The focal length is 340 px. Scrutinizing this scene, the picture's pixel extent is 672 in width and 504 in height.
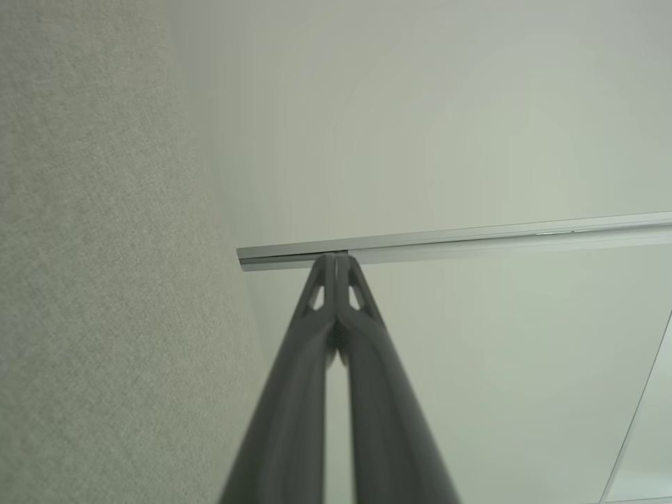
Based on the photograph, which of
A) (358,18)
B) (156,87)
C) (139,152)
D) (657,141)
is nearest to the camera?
(139,152)

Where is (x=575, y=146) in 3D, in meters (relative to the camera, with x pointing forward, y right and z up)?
(0.653, 0.472, 0.208)

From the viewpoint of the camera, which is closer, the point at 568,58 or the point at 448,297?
the point at 568,58

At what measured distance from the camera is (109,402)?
0.663 ft

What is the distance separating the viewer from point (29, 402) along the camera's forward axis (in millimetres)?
156

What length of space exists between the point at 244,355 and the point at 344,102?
18.55 inches

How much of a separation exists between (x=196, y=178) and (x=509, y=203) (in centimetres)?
62.3

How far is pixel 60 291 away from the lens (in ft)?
0.580

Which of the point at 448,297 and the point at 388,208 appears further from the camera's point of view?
the point at 448,297

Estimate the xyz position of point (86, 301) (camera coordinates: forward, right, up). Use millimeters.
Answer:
(192, -137, -27)

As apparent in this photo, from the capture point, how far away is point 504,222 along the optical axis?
73.3cm

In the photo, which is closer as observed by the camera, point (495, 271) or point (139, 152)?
point (139, 152)

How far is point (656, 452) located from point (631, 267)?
87.2cm

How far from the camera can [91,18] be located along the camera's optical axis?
0.216 meters

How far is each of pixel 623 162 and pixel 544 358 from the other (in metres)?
0.536

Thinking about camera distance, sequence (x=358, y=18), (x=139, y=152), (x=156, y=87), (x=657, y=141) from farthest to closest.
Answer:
(x=657, y=141), (x=358, y=18), (x=156, y=87), (x=139, y=152)

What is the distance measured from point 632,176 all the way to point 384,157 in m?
0.514

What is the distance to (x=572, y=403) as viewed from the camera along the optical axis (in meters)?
1.011

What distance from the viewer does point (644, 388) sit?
0.985m

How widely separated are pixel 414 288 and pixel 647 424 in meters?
0.990

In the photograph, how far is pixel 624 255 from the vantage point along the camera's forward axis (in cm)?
77.5

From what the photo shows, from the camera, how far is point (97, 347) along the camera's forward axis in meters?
0.198

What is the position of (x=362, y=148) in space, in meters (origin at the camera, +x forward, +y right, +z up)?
(0.669, 0.055, 0.204)
